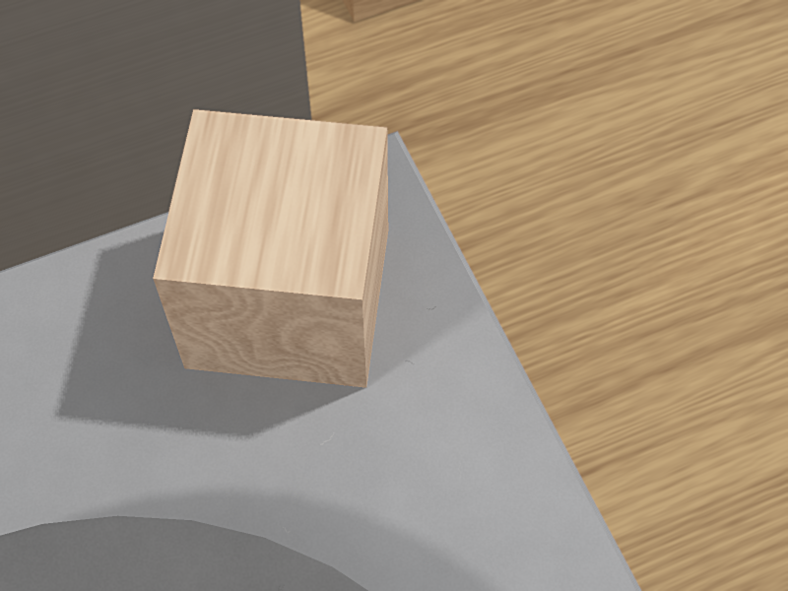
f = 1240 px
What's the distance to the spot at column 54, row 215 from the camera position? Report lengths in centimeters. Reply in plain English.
The spot at column 54, row 215 sits about 59.7 centimeters away.
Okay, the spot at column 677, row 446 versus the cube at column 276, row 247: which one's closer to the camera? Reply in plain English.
Closer: the cube at column 276, row 247
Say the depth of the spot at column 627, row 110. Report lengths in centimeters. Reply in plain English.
Its depth is about 142.1 centimeters.
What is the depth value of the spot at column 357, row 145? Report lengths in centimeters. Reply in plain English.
Estimated at 34.6 centimeters.
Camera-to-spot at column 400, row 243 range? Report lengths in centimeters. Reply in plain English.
Around 39.5 centimeters.
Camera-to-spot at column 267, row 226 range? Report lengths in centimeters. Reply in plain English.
33.3 centimeters or so.
